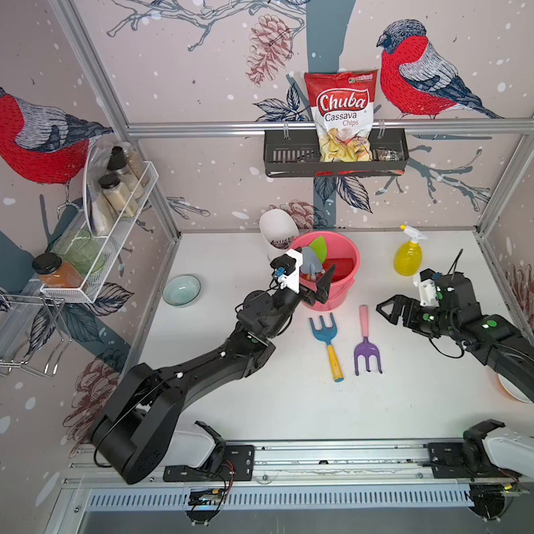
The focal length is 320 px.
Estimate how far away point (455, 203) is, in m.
1.223
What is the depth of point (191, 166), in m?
1.075
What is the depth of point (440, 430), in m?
0.797
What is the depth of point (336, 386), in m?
0.869
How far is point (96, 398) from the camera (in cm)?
83.7
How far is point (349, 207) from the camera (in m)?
1.223
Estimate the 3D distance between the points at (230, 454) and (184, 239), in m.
0.769
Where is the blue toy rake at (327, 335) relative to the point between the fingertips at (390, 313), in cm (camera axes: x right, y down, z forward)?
-15.1, 8.6, 12.7
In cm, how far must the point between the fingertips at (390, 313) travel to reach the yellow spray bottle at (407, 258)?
35.9
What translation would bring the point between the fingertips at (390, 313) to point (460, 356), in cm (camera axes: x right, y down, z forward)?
10.4, 6.1, -15.5
